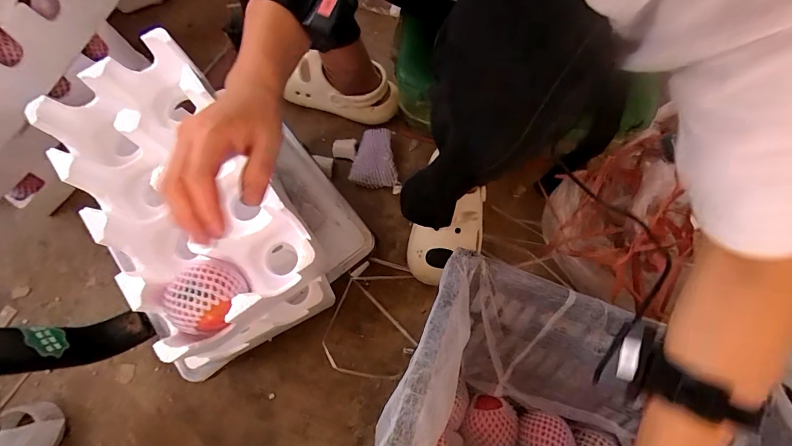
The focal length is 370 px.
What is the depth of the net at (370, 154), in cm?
68.8
